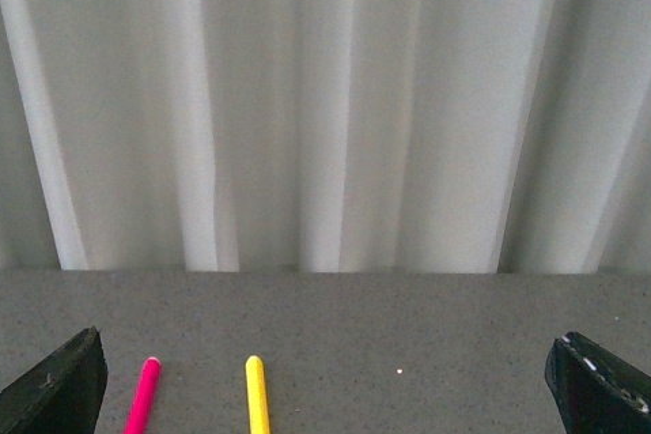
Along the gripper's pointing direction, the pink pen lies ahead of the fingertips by 22.5 cm.
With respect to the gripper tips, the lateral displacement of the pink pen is 12.2 cm left.
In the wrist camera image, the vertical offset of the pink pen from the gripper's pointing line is 29.2 cm down.
